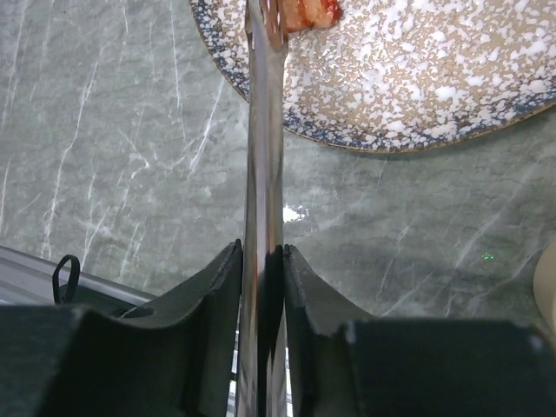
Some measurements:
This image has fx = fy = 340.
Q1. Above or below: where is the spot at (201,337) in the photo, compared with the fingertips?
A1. Below.

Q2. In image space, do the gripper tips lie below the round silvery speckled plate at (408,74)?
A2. Yes.

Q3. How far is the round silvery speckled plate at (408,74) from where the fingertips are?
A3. 5.3 in.

